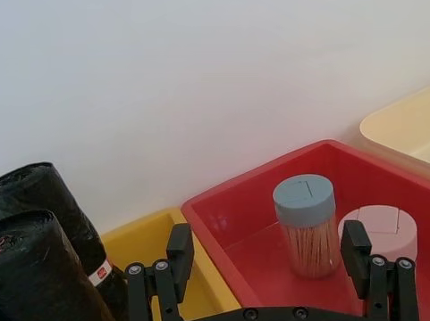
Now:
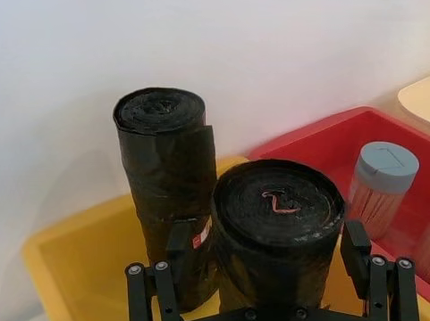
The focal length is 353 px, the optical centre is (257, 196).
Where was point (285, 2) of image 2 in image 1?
[168, 72]
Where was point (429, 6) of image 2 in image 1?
[377, 26]
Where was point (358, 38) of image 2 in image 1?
[282, 80]
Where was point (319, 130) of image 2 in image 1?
[262, 173]
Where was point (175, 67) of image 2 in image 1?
[73, 148]
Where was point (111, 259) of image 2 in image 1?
hidden
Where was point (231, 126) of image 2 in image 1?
[153, 185]
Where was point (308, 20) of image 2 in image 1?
[204, 79]
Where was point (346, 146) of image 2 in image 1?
hidden
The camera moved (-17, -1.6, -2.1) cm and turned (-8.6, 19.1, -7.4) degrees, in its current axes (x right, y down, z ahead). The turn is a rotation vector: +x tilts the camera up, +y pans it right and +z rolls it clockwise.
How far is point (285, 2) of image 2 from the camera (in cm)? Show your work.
Same point in image 1: (168, 72)
Lens distortion: small
With the camera's turn undone = (168, 72) rotated by (8.6, -19.1, 7.4) degrees = (38, -40)
Disparity in x = 38 - 285 = -247 px
Pixels from centre = 38 - 257 = -219 px
Depth = (focal length * move right - pixels from centre * move ahead) / disparity = (353 * (-17) - (-219) * (-2.1)) / (-247) = (-6001 - 459.9) / (-247) = -6460.9 / (-247) = 26.2 cm
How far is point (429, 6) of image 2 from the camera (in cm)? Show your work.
Same point in image 1: (377, 26)
Lens distortion: small
With the camera's turn undone = (377, 26) rotated by (8.6, -19.1, 7.4) degrees = (284, -20)
Disparity in x = 284 - 429 = -145 px
Pixels from centre = 284 - 257 = 27 px
Depth = (focal length * move right - pixels from centre * move ahead) / disparity = (353 * (-17) - 27 * (-2.1)) / (-145) = (-6001 - (-56.7)) / (-145) = -5944.3 / (-145) = 41.0 cm
